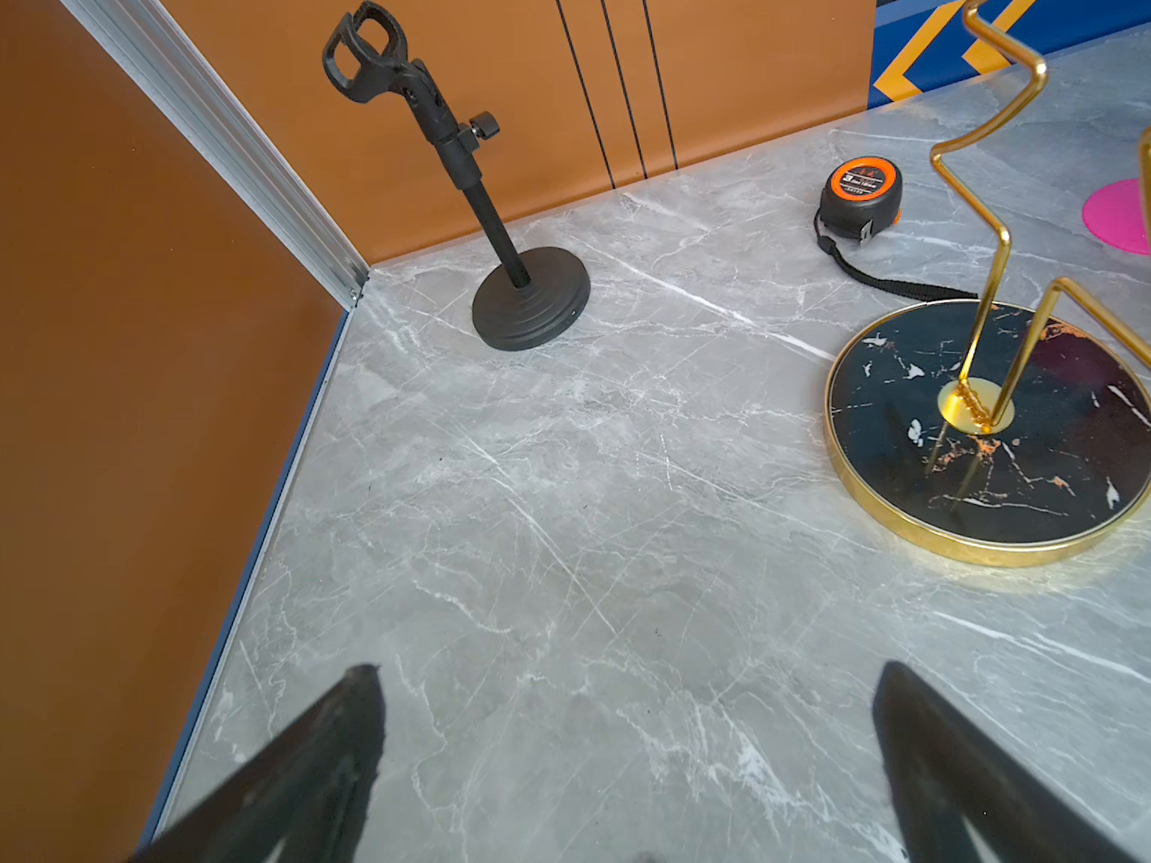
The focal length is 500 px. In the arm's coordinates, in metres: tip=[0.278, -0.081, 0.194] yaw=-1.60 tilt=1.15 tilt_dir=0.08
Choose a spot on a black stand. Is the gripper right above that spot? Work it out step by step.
Black stand: pixel (529, 306)
Where the gripper would land: (726, 774)
Gap right in the image ≈ -0.129 m
Gap up in the image ≈ 0.310 m
Image right, in the arm's axes = (cos(yaw), sin(yaw)) = (cos(-1.60), sin(-1.60)) = (-0.029, -1.000)
Image up, in the arm's axes = (-sin(yaw), cos(yaw)) = (1.000, -0.029)
Move = gap right · image right + gap up · image up = -0.129 · (-0.029, -1.000) + 0.310 · (1.000, -0.029) = (0.314, 0.120) m
New position = tip + move = (0.278, -0.081) + (0.314, 0.120) = (0.592, 0.039) m
Distance to move = √(0.314² + 0.120²) = 0.336 m
Lined up (within 0.02 m)? 0.336 ≥ 0.02, so no
